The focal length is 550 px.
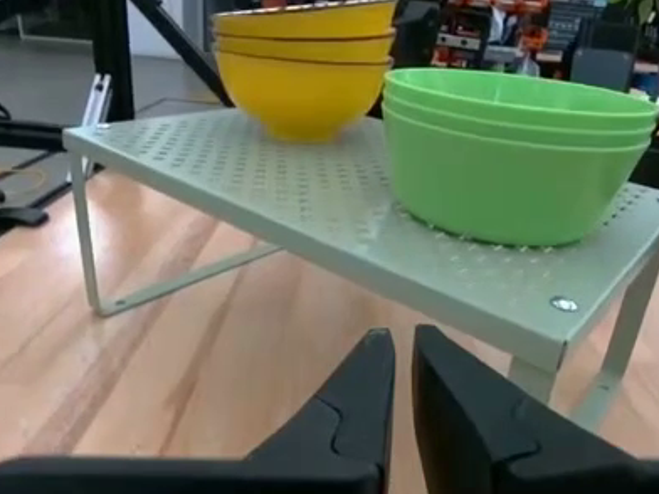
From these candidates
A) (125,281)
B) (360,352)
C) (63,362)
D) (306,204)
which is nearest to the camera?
(360,352)

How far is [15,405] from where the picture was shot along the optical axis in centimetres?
30.9

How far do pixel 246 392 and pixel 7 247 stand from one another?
0.29m

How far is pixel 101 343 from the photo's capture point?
1.208 ft

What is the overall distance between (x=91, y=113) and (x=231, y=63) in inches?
16.64

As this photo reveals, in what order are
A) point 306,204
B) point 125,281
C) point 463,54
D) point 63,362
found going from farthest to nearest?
point 463,54 → point 125,281 → point 63,362 → point 306,204

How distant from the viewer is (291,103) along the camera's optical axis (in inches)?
13.11

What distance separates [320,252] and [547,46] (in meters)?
2.35

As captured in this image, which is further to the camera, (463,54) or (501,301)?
(463,54)

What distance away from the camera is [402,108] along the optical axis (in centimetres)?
22.6

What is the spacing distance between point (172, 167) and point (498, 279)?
182 mm

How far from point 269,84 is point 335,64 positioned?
4.1 cm

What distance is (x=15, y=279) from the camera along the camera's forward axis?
434 mm

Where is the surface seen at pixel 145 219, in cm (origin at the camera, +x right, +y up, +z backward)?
(-19.0, 2.8, -56.3)

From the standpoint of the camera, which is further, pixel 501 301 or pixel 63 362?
pixel 63 362

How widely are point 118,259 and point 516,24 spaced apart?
6.692 feet

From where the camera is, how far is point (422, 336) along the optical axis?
3.88 inches

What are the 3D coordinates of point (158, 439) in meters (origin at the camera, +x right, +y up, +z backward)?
(-0.093, -0.106, -0.295)

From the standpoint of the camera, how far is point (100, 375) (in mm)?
338

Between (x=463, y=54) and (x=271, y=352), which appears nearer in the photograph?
(x=271, y=352)

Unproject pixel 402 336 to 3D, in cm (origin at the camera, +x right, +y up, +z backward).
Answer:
(5.5, -6.7, -40.3)

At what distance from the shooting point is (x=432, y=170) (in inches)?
8.84

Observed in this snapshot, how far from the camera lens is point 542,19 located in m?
2.09
